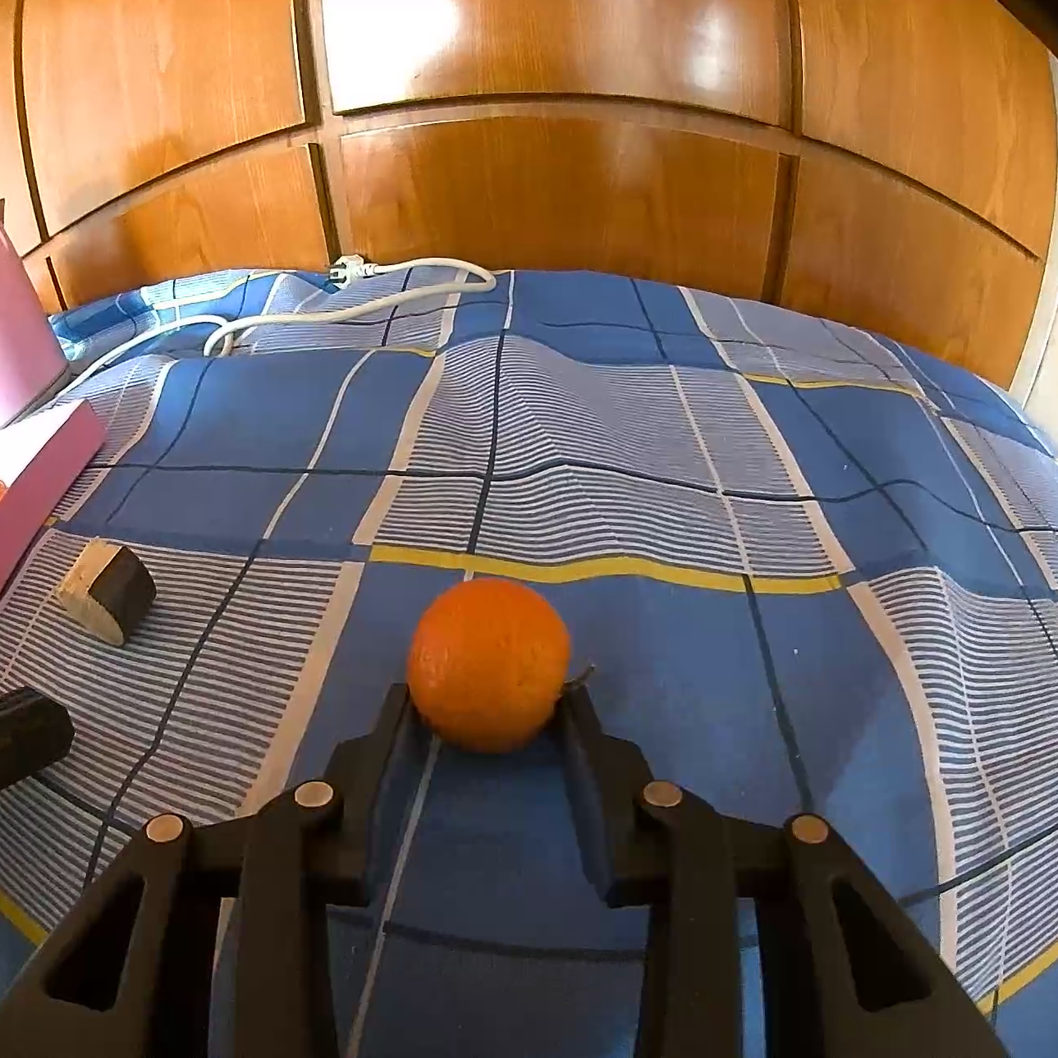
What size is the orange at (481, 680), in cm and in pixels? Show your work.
Physical span ≈ 3.8 cm
Endpoints: (460, 746), (514, 582)
Span in the image = sqrt((514 - 460)^2 + (746 - 582)^2) = 173 px
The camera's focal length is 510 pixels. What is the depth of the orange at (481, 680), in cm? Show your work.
Depth = focal length * physical span / span in the image = 510 * 3.8 / 173 = 11.2 cm
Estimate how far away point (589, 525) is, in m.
0.169
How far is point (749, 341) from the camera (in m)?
0.277
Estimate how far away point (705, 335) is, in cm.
27.8
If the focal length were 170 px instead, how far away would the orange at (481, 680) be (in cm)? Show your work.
Depth = focal length * physical span / span in the image = 170 * 3.8 / 173 = 3.7 cm
